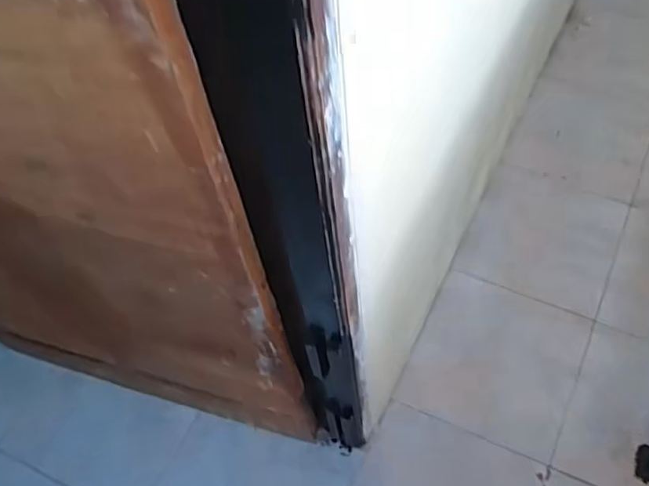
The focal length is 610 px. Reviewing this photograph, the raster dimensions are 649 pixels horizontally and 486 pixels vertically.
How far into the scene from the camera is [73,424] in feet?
4.61

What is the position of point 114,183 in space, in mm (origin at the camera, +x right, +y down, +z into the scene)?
(-216, -59, 654)

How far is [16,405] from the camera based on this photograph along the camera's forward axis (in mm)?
1436

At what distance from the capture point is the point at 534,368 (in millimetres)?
1359

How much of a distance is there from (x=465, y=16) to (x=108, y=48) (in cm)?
93.9

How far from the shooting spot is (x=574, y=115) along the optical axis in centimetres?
202.3

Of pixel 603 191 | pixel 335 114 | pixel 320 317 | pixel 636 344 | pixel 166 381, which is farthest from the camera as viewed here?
pixel 603 191

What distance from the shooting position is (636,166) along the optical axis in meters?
1.83

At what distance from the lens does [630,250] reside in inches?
60.01

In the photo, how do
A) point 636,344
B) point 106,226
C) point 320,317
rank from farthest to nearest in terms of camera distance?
point 636,344 > point 320,317 > point 106,226

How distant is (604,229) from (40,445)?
4.859 feet

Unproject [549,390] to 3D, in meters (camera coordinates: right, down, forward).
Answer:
(0.515, 0.339, 1.334)

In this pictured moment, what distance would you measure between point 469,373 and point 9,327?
101.4cm

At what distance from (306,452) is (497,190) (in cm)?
93.1

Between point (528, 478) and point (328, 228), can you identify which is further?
point (528, 478)

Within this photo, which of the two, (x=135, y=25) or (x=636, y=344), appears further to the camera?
(x=636, y=344)

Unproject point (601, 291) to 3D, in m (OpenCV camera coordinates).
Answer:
(0.705, 0.126, 1.499)

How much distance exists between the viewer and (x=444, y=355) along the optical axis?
4.593 ft

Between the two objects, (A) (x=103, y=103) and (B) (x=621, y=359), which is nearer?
(A) (x=103, y=103)

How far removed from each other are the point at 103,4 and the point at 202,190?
196 mm

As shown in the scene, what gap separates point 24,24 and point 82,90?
0.211 feet

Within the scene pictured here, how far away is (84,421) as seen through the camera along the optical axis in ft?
4.61

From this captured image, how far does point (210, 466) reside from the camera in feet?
4.39
